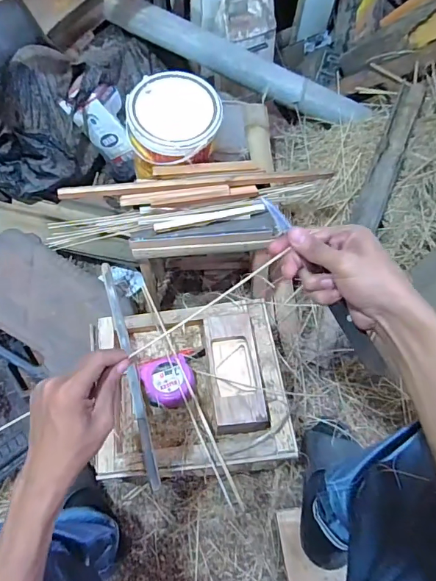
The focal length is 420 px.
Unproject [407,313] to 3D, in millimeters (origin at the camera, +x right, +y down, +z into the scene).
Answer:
(153, 19, 360)

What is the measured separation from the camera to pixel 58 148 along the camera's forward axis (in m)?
1.032

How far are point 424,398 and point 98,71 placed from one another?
3.188 ft

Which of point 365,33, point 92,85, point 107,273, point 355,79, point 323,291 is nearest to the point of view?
point 323,291

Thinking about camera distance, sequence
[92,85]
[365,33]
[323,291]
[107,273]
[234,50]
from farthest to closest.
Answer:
[365,33] → [234,50] → [92,85] → [107,273] → [323,291]

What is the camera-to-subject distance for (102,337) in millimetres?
690

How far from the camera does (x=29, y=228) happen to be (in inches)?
41.95

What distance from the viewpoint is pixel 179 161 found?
79.7 centimetres

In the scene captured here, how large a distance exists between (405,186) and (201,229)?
566 mm

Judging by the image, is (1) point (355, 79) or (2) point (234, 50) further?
(1) point (355, 79)

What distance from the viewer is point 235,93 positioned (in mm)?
1262

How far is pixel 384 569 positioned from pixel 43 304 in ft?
2.287

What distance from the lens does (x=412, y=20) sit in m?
1.183

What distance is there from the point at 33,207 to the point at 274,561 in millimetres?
943

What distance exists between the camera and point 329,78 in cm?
129.0

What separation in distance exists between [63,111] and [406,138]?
85.1cm

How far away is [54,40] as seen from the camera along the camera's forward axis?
1201 millimetres

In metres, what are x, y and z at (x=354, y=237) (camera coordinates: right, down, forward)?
(0.119, -0.048, 0.387)

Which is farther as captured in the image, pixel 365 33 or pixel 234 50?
pixel 365 33

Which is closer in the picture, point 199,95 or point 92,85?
point 199,95

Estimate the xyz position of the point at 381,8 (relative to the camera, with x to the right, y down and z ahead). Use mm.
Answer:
(507, -887, 1385)

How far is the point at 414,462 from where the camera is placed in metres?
0.444

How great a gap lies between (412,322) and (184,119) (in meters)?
0.610
